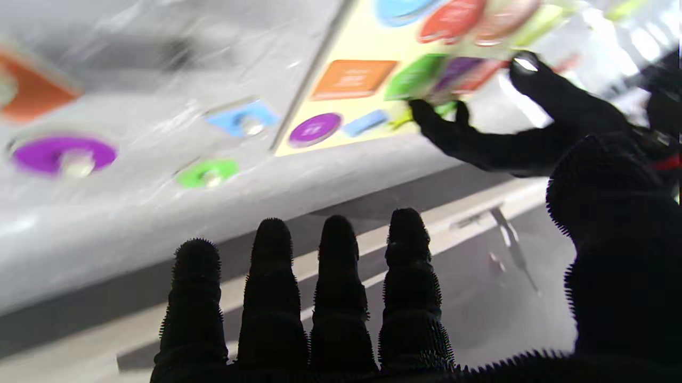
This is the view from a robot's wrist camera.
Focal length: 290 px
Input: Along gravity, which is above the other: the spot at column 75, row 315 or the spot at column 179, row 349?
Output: spot at column 179, row 349
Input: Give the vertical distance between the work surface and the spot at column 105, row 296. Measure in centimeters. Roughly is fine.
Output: 2
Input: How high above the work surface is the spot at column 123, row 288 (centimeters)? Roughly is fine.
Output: 2
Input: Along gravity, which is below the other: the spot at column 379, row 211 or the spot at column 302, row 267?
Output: spot at column 379, row 211
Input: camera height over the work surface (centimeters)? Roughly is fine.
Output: 11
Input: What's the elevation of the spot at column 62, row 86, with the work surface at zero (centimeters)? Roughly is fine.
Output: 0
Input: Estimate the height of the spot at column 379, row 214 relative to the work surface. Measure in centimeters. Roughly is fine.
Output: 5
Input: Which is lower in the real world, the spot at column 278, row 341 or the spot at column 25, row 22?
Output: spot at column 25, row 22
